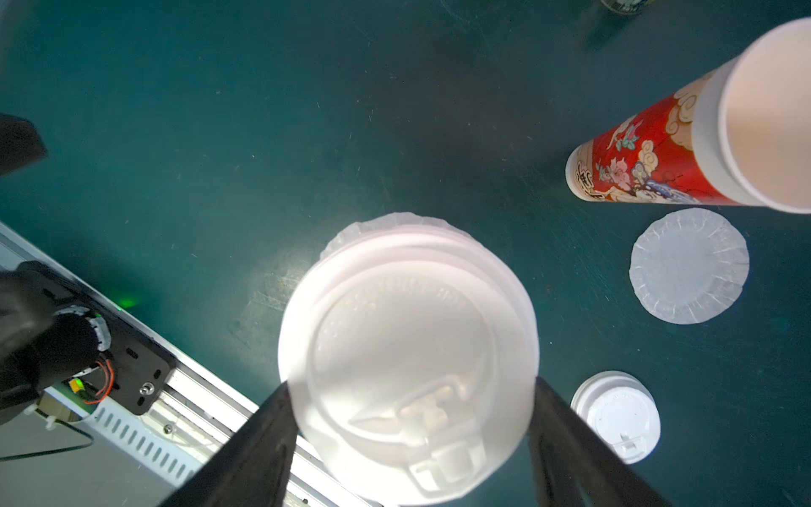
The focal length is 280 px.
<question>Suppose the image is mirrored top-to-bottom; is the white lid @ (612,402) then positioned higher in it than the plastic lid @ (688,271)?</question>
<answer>yes</answer>
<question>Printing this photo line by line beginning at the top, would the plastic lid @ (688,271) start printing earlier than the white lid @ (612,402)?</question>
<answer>yes</answer>
